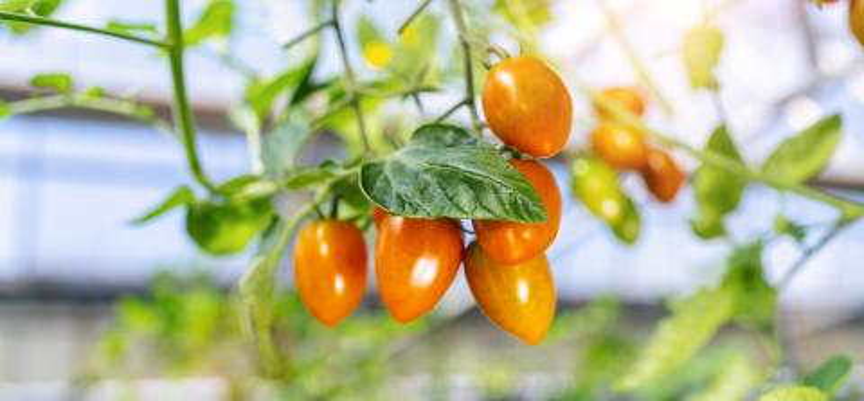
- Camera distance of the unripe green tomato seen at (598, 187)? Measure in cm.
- Roughly 71.8 centimetres from the viewpoint.
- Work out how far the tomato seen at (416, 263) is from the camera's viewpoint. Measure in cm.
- It's about 47.1 centimetres away.
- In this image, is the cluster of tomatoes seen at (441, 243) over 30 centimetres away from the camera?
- yes
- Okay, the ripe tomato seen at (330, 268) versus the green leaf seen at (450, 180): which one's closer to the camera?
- the green leaf
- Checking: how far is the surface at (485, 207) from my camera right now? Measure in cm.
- Depth: 43.8 centimetres.
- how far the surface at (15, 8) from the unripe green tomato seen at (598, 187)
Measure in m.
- Close to 0.315 metres.
